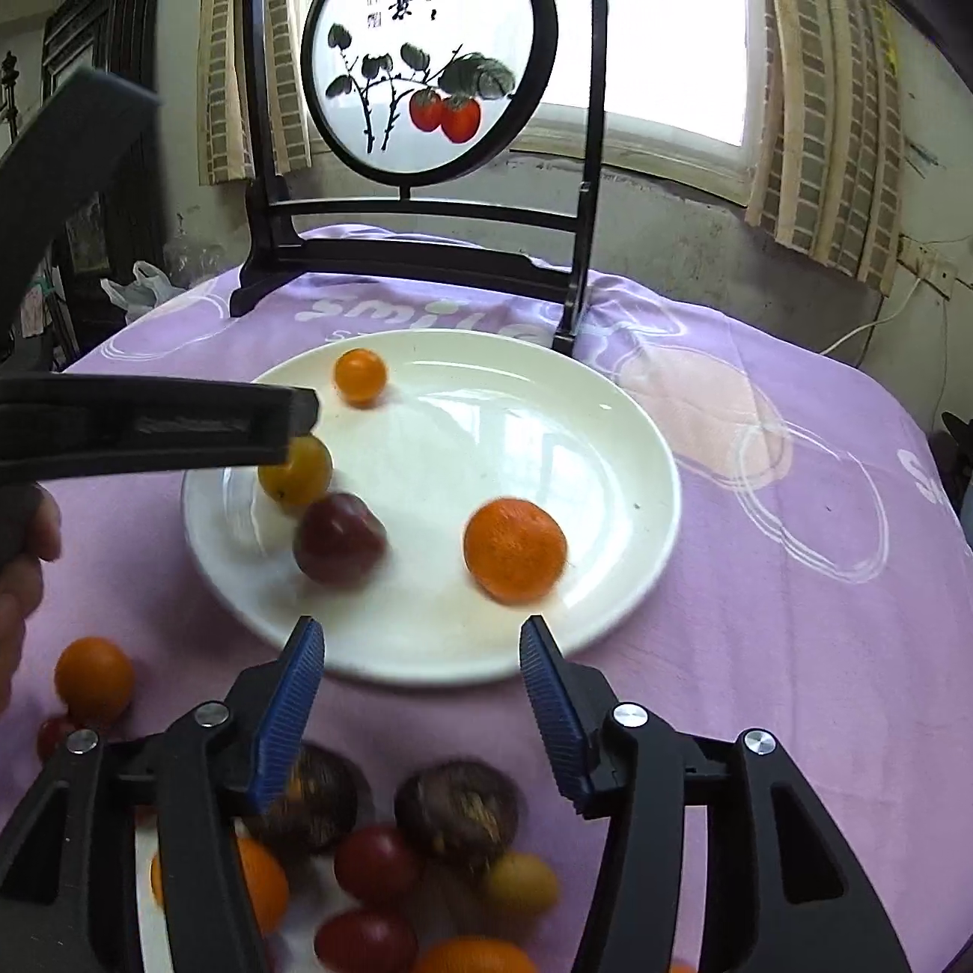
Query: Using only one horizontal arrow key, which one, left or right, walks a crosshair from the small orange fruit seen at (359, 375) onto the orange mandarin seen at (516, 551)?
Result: right
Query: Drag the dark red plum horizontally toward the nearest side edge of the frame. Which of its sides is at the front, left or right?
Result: left
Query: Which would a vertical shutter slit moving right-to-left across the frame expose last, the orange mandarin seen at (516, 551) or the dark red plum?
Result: the dark red plum
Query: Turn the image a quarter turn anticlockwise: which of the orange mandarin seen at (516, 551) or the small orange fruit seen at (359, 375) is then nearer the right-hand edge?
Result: the orange mandarin
